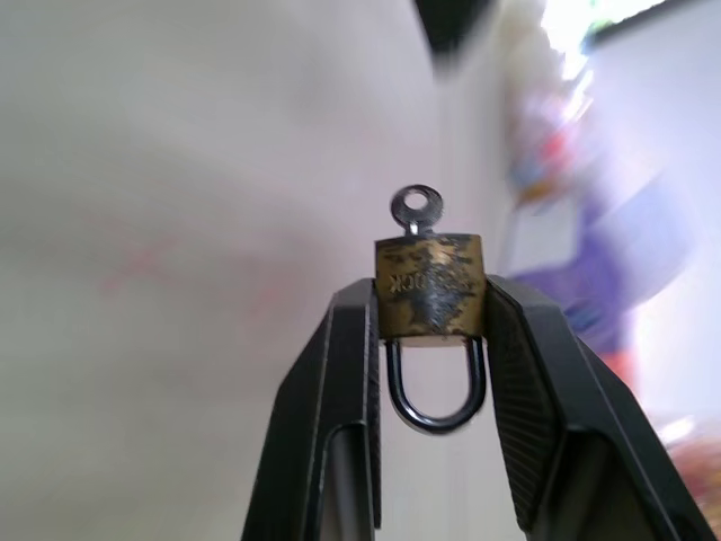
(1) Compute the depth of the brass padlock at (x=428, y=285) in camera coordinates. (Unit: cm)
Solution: 8.8
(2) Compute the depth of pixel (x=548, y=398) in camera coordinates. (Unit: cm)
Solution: 6.1
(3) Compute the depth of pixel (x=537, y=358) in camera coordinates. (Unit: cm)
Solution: 6.5
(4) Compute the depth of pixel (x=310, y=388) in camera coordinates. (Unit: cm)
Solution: 6.5
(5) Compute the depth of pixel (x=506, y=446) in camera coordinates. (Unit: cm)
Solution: 7.5
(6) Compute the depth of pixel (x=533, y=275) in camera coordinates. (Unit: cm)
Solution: 36.1
